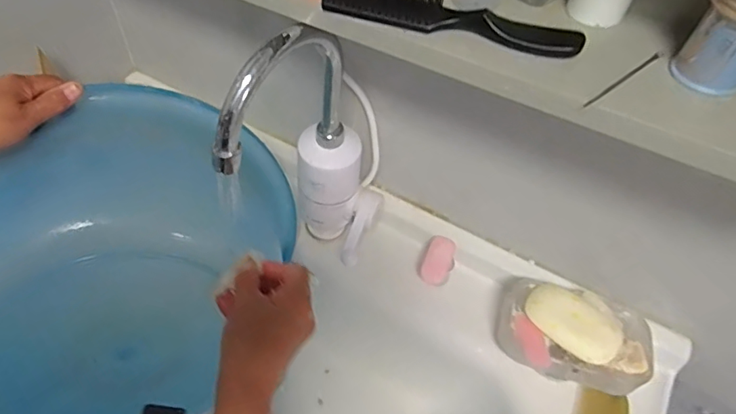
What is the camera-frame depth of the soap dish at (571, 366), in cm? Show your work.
Edge pixels: (495, 314), (653, 357)
Physical span across the line of sight ≈ 16.7 cm
Span in pixels = √((653 − 495)² + (357 − 314)²) = 164 px
Focal length ≈ 510 px
Distance from the camera = focal length × physical span / span in pixels = 510 × 16.7 / 164 = 51.9 cm
